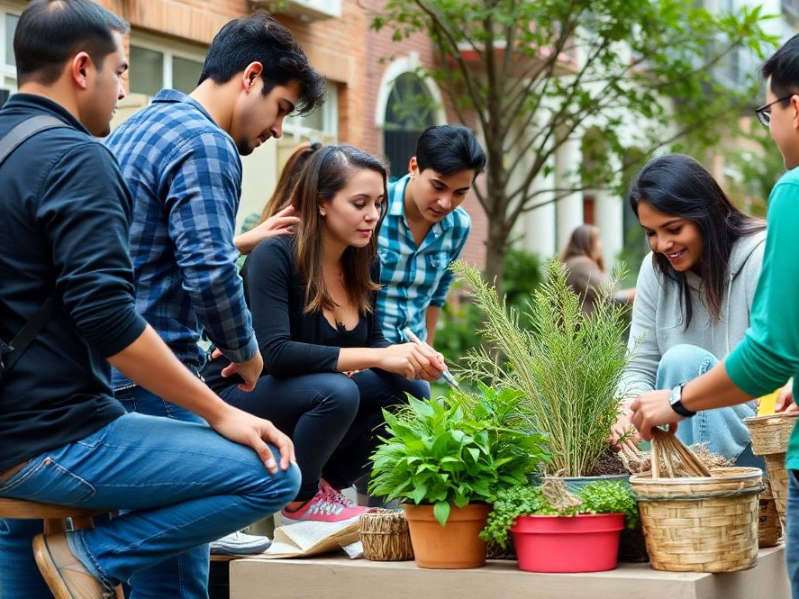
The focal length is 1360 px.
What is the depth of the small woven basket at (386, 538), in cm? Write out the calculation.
Edge pixels: (359, 534), (410, 534)
Physical size ≈ 14.5 cm
Apparent size = 410 − 359 = 51 px
Depth = focal length × physical size ÷ apparent size = 1360 × 14.5 ÷ 51 = 386.7 cm
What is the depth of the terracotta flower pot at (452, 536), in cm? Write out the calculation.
Edge pixels: (404, 511), (489, 511)
Physical size ≈ 23.0 cm
Apparent size = 489 − 404 = 85 px
Depth = focal length × physical size ÷ apparent size = 1360 × 23.0 ÷ 85 = 368.0 cm
